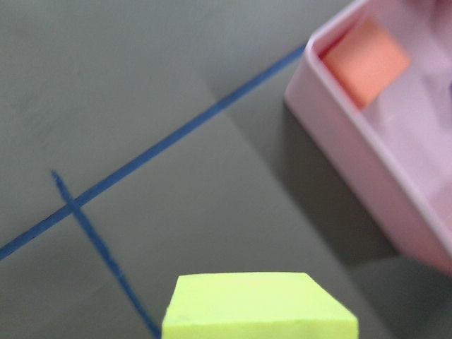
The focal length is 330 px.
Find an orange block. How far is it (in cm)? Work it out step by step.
Position in the image: (366, 60)
Edge pixels: (341, 84), (392, 38)
Span in pixels = √((392 - 341)² + (84 - 38)²) = 69 px
True span ≈ 6.3 cm
Depth = focal length × true span / span in pixels = 330 × 6.3 / 69 = 30.1 cm
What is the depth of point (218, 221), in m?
0.321
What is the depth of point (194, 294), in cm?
11.7
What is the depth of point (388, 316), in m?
0.328
